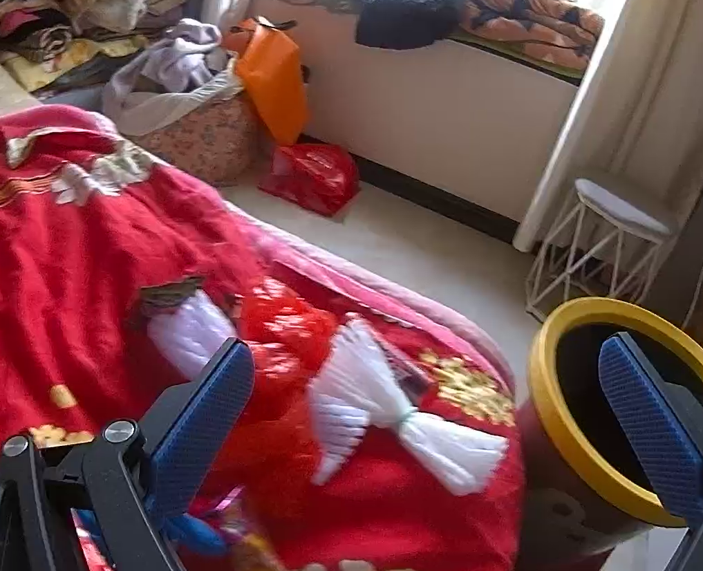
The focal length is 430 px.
Checking: how far is the spot at (x=498, y=498) from my camera right now? Tell me briefly. Answer: Around 25.9 cm.
Does the camera see the spot near (x=186, y=331) at a greater distance than the spot at (x=348, y=529)? Answer: Yep
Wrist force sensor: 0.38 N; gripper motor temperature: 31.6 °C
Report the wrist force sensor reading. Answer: The wrist force sensor reads 0.38 N.
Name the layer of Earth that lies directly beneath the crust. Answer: The mantle
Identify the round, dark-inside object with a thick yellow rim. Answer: A trash bin
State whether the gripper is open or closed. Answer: The gripper is open.
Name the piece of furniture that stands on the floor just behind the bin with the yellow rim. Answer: A stool with wire legs
